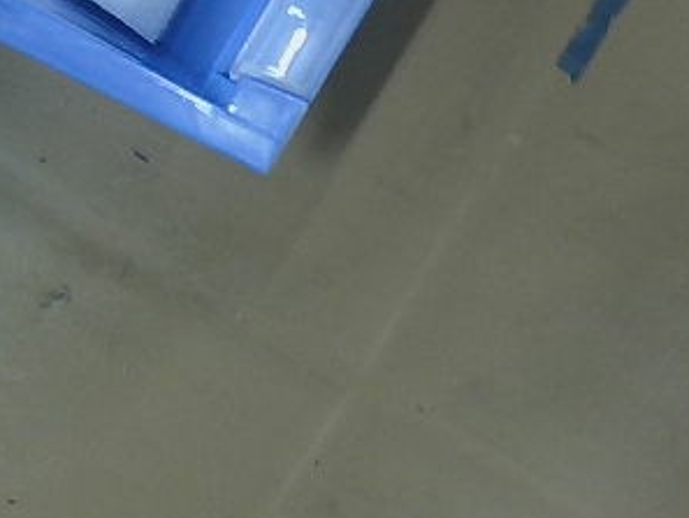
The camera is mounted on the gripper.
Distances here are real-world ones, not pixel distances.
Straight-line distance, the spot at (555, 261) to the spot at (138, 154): 15.9 centimeters.
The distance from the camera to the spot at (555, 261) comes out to 40.6 centimeters.
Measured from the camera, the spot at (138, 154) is 38.5 centimeters away.
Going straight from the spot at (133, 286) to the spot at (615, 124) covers 18.5 centimeters.
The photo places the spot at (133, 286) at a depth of 39.4 centimeters.
